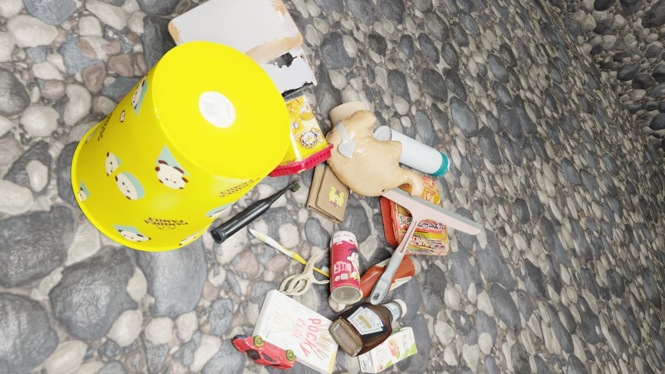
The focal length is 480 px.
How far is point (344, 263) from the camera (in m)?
0.855
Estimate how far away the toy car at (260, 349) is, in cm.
74.2
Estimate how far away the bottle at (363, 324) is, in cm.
88.0
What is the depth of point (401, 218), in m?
1.020
